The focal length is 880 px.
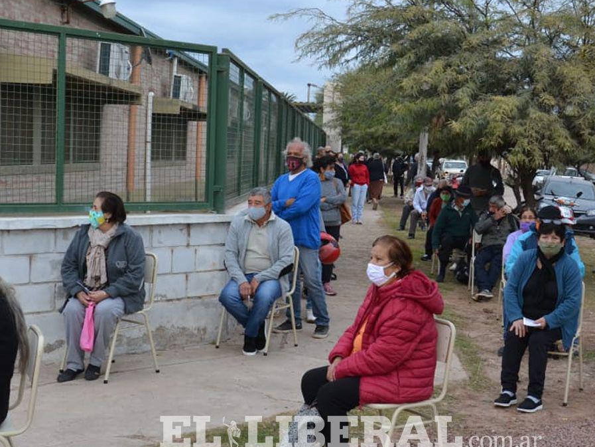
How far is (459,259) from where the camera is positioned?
42.9 ft

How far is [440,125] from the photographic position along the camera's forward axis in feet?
41.2

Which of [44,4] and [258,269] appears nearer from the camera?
[258,269]

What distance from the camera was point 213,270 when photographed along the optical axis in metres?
8.32

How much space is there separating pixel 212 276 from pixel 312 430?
3.59 m

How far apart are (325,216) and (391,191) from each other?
106 feet

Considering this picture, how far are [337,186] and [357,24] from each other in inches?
107

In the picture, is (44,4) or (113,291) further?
(44,4)

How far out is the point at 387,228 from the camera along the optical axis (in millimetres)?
21770

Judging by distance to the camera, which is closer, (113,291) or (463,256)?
(113,291)

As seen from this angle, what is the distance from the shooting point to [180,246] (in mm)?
8078

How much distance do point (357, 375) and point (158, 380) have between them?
2.58m

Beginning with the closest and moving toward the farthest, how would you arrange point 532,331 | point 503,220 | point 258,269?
point 532,331 → point 258,269 → point 503,220

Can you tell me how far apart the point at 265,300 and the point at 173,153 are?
175cm

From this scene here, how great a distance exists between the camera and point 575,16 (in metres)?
12.1

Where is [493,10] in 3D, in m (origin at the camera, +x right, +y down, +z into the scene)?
(2.87, -3.11, 12.82)

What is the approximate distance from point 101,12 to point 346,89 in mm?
12781

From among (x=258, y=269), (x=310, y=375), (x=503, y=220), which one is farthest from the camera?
(x=503, y=220)

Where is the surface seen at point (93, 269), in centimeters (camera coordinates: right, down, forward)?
(-162, 37, 703)

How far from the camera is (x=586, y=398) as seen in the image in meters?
7.13

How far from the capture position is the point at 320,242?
29.8 feet

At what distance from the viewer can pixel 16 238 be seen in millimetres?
7079

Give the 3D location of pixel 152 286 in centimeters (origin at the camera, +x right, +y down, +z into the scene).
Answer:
(-121, 53, 739)
